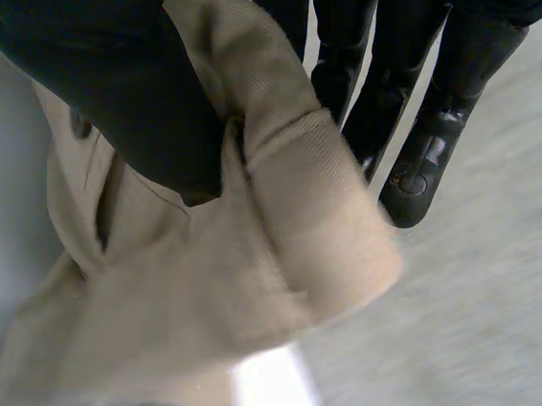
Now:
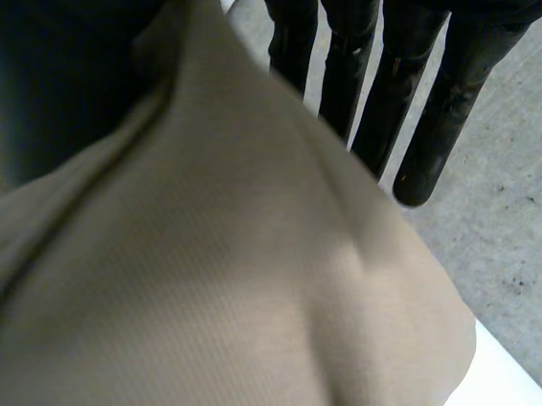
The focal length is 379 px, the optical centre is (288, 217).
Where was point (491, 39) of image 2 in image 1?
on the gripper
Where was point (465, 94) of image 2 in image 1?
on the gripper
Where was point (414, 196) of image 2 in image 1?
on the gripper
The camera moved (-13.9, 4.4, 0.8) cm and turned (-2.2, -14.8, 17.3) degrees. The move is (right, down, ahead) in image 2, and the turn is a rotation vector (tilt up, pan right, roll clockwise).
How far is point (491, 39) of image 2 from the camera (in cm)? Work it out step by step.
Match in image 1: it moves with the camera, so can't triangulate
Estimated depth ~ 9.5 cm
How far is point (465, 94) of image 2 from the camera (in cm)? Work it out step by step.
Match in image 1: it moves with the camera, so can't triangulate
Estimated depth ~ 10.9 cm
